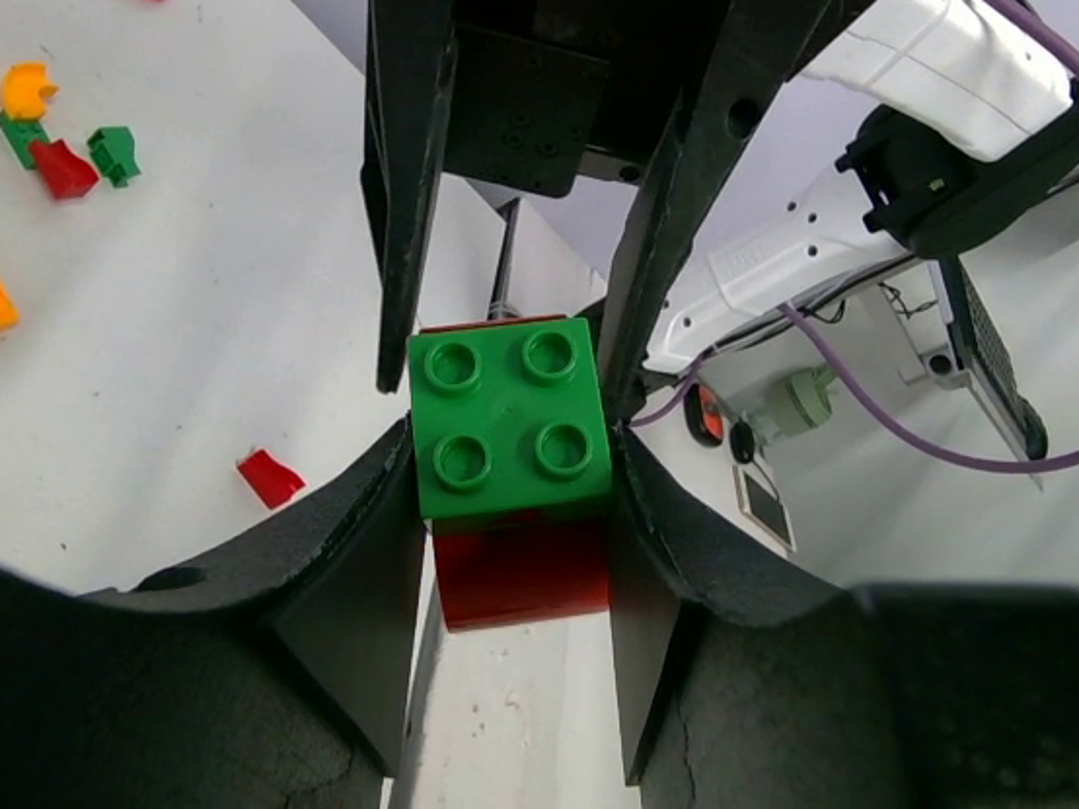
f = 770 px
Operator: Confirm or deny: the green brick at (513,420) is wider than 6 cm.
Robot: Nope
